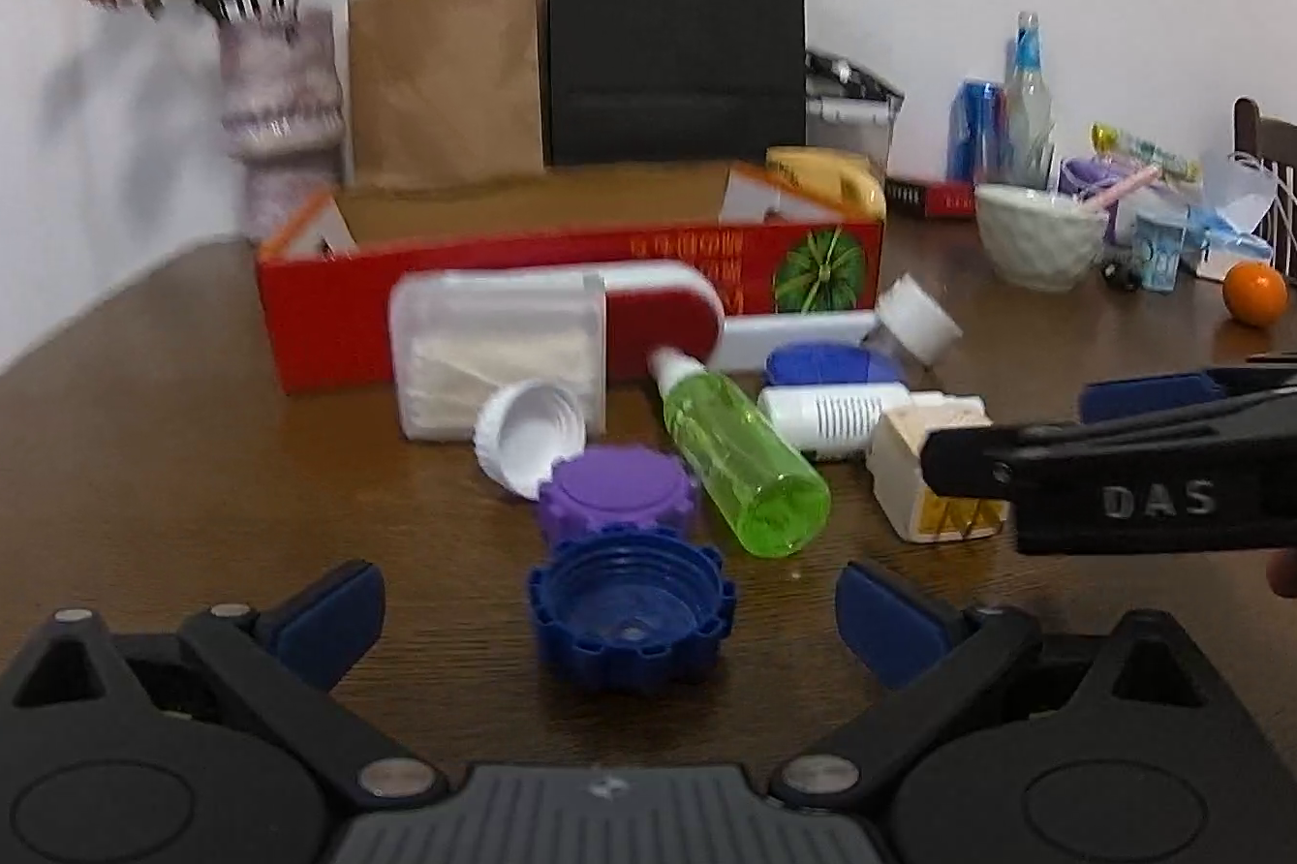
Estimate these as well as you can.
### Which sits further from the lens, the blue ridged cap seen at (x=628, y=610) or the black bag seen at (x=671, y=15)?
The black bag

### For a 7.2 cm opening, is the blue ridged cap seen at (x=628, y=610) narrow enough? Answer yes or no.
Yes

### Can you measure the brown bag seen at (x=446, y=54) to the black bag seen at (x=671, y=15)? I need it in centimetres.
22.9 cm

